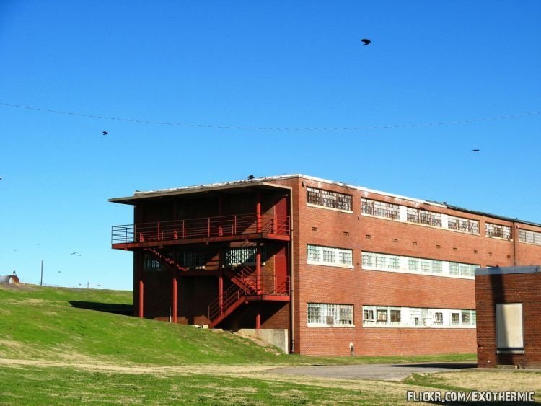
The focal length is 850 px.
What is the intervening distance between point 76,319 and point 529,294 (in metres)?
24.0

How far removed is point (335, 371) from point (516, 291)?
861 centimetres

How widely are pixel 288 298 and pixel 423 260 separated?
1502cm

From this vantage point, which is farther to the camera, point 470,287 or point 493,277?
point 470,287

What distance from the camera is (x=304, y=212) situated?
5175 centimetres

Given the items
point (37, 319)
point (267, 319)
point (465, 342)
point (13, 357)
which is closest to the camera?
point (13, 357)

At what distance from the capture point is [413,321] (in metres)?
60.4

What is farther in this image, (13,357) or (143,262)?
(143,262)

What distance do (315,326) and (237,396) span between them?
30698 millimetres

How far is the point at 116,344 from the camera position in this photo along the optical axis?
42688mm

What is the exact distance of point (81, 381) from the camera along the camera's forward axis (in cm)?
2384

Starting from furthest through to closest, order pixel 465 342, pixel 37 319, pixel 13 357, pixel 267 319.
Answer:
pixel 465 342 → pixel 267 319 → pixel 37 319 → pixel 13 357

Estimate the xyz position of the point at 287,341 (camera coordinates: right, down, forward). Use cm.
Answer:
(102, 829, 5106)

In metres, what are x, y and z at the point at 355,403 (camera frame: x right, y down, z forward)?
(2.08, 4.93, 20.95)

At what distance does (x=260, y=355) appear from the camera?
47.8 m

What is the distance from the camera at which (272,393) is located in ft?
74.9

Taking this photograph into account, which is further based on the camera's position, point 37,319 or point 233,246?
point 233,246

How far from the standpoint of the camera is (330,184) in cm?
5419

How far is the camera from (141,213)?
193 feet

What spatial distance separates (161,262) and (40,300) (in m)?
15.5

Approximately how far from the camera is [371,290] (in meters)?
57.0

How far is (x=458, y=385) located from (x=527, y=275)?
10.3 meters

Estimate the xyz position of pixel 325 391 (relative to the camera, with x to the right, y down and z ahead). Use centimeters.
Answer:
(155, 529, 2395)
